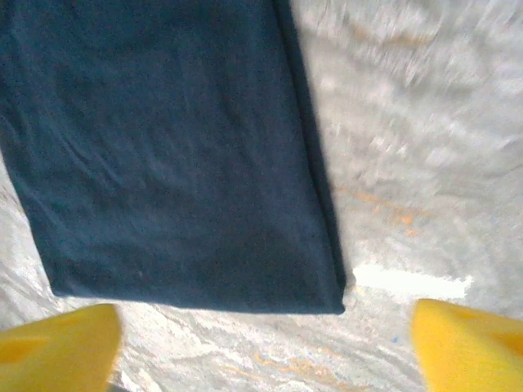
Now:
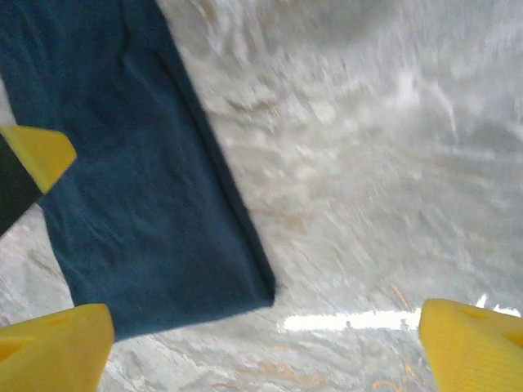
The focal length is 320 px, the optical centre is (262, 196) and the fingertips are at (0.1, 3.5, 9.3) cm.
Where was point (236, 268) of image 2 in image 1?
[302, 258]
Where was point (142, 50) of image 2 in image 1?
out of view
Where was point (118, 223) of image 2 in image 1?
[119, 157]
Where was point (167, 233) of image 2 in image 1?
[199, 190]
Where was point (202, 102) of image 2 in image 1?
[296, 9]
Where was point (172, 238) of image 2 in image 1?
[207, 197]
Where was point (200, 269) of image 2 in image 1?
[244, 248]
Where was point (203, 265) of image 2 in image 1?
[250, 244]
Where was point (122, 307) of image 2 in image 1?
[111, 264]
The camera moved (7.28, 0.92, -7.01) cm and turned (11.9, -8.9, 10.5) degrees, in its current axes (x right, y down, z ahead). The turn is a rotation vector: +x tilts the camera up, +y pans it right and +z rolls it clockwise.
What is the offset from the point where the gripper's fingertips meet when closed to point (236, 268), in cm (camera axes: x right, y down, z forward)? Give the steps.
Same point in image 1: (302, 258)
Lens distortion: small
Corrected for the turn = (302, 258) rotated by (-11.9, 8.9, -10.5) degrees = (377, 320)
Disparity in x = 377 - 236 = 141 px
Pixels from centre = 377 - 262 = 115 px
Depth = (focal length * move right - pixels from centre * move ahead) / disparity = (320 * 7.28 - 115 * (-7.01)) / 141 = (2329.6 - (-806.15)) / 141 = 3135.75 / 141 = 22.2 cm
Right of the camera = (x - centre x) * depth / focal length = (236 - 262) * 22.2 / 320 = -1.8 cm
Down from the camera = (y - centre y) * depth / focal length = (268 - 196) * 22.2 / 320 = 5.0 cm
Offset = (right, down, depth) - fingertips = (-1.8, 5.0, 22.2) - (0.1, 3.5, 9.3) = (-1.9, 1.5, 12.9) cm
Between the fingers? no
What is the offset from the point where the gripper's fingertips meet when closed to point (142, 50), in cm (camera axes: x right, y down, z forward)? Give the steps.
Same point in image 1: out of view, so can't triangulate
Depth: about 25.6 cm
Right of the camera: about -9.7 cm
Down from the camera: about -11.8 cm
Offset = (right, down, depth) - fingertips = (-9.7, -11.8, 25.6) - (0.1, 3.5, 9.3) = (-9.8, -15.3, 16.3) cm
Between the fingers? no
